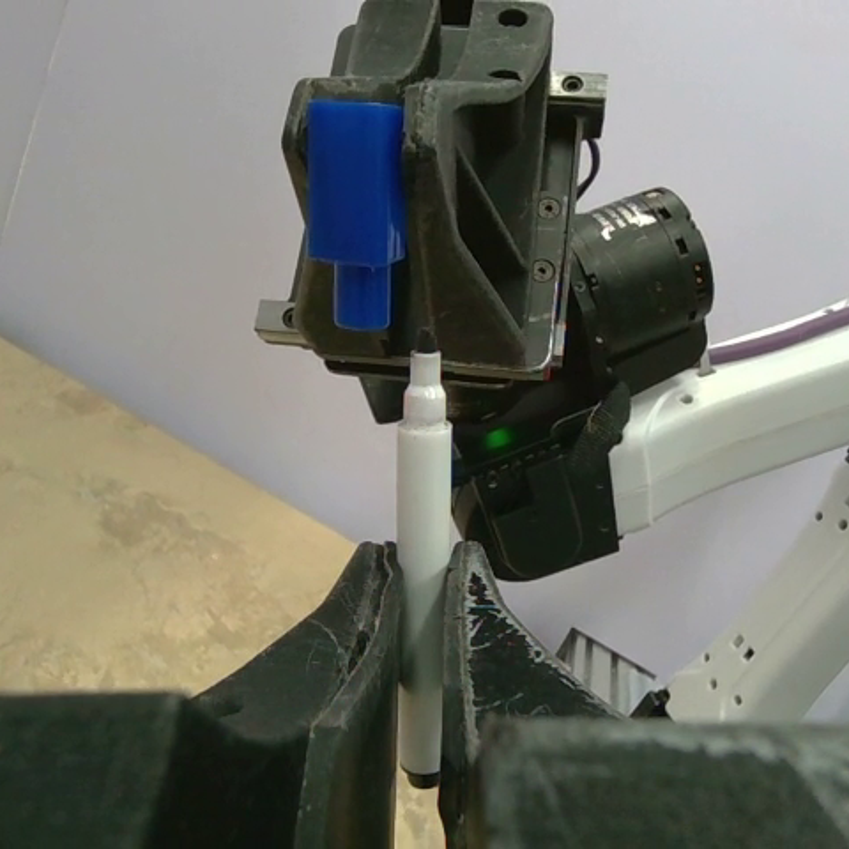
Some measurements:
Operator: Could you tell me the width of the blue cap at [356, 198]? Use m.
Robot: I'd estimate 0.014 m.
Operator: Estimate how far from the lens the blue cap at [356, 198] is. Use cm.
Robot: That's 11.0 cm.
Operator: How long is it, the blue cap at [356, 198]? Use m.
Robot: Around 0.033 m long.
